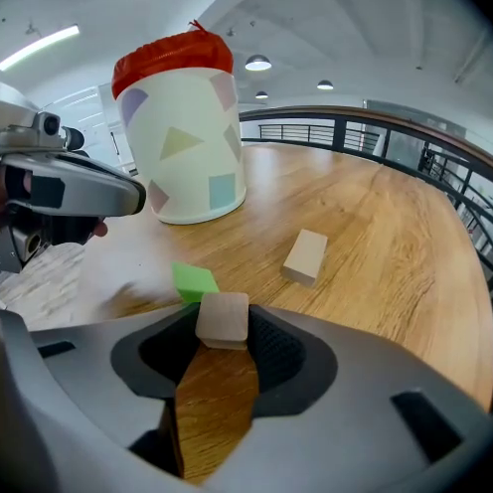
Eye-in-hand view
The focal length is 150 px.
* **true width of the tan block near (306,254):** 32 millimeters
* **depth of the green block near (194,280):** 123 millimeters
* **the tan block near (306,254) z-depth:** 133 millimeters
